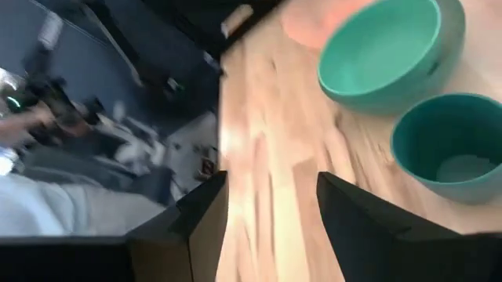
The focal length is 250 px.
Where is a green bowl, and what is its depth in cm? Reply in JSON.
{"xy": [380, 53], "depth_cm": 35.6}
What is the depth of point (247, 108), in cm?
55.0
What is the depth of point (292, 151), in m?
0.415
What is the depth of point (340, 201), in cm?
8.3
